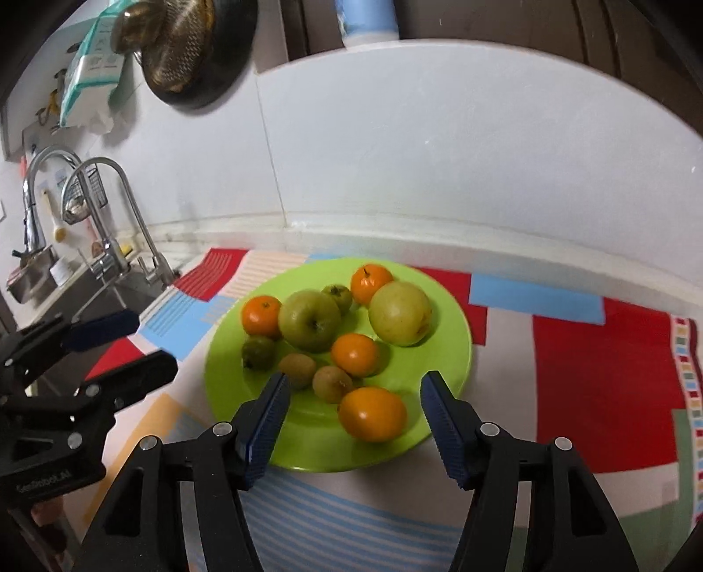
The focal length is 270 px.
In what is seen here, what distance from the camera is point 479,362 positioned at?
196mm

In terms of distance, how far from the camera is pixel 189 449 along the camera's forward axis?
0.07 m

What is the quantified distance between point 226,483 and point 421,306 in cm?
16.5

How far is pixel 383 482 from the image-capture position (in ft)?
0.45

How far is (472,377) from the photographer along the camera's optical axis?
18.6cm

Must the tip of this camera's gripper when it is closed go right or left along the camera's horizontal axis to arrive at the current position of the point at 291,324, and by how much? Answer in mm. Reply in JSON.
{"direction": "left", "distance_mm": 48}

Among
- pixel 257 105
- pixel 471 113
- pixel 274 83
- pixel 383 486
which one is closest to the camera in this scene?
pixel 383 486

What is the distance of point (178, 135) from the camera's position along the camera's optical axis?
0.954 ft

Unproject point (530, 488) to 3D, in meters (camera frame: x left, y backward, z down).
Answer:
(-0.109, -0.113, 0.116)

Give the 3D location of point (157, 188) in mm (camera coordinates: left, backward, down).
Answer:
(379, -383, -218)

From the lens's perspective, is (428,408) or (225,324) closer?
(428,408)

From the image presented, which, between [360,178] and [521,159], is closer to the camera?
[521,159]

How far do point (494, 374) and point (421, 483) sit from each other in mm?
100

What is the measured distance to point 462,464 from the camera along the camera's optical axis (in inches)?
2.53

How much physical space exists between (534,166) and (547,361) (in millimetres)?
173

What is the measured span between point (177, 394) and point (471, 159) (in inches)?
13.53

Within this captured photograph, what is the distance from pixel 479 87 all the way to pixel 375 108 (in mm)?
99

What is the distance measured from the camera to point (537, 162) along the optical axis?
18.0cm

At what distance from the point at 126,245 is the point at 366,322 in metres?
0.75

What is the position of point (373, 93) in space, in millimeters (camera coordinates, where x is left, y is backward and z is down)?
(-17, -196, -194)

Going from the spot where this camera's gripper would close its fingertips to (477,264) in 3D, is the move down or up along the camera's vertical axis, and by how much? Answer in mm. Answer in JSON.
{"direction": "up", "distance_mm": 75}

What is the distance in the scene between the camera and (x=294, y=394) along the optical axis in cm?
18.9

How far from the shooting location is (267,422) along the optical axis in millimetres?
85

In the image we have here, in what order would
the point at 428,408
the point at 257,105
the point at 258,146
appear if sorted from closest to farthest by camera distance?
the point at 428,408, the point at 257,105, the point at 258,146

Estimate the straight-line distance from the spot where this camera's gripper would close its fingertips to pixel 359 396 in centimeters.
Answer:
2.0

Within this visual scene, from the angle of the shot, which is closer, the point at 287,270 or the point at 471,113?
the point at 471,113

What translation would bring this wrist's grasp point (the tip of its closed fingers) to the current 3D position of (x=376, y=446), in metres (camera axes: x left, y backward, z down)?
(-0.011, -0.013, 0.047)
